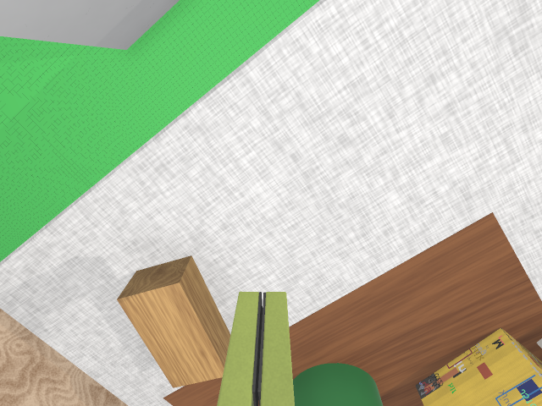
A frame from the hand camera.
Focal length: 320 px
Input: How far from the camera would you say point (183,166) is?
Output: 0.198 meters
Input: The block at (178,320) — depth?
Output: 0.207 meters
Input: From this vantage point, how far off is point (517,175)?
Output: 0.197 meters
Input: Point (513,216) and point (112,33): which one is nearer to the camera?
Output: Point (513,216)
